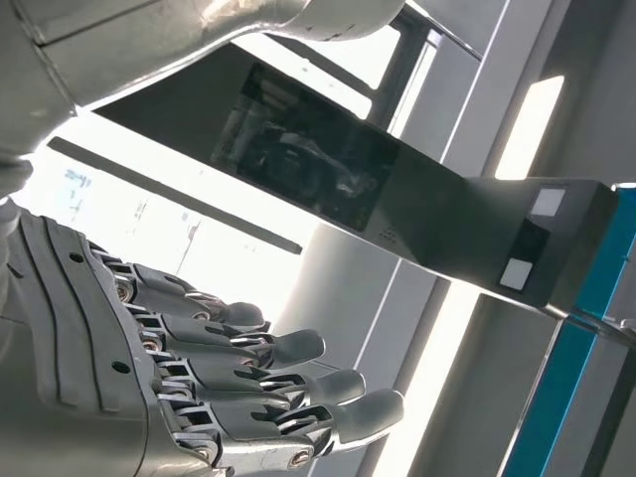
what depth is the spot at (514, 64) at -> 259.8 cm
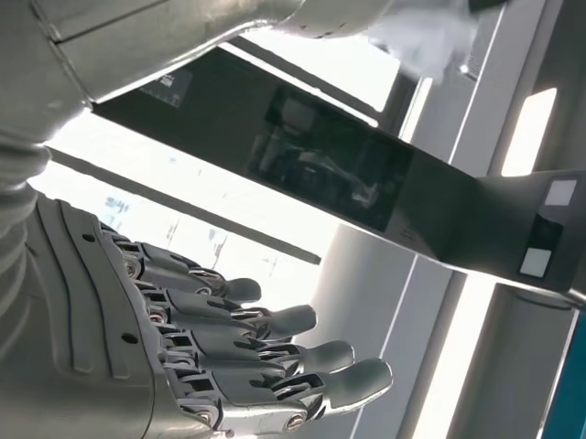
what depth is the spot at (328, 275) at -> 222.9 cm
